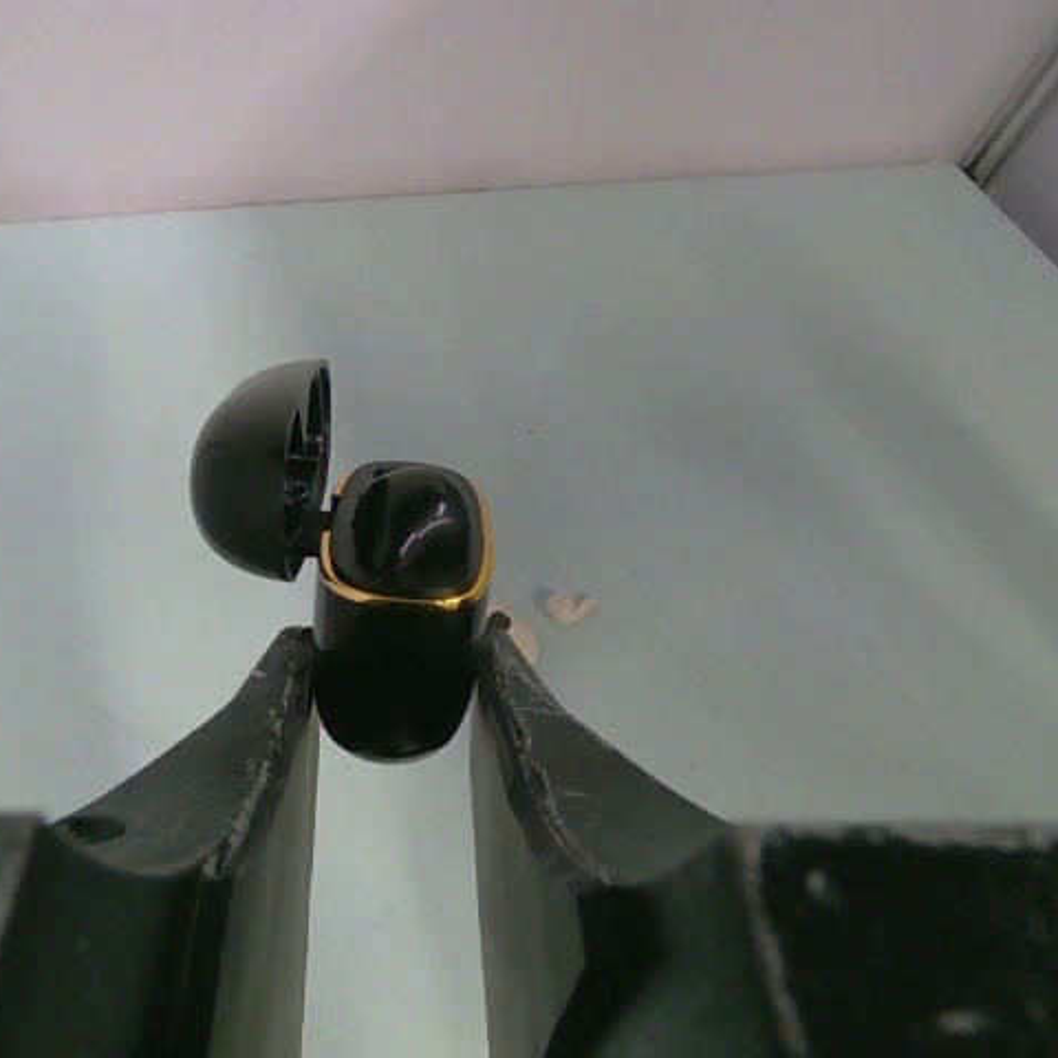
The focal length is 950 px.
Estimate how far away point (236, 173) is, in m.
0.695
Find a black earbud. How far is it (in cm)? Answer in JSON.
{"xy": [397, 538], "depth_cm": 11.8}
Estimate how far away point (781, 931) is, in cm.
3.6
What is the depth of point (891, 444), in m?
0.683
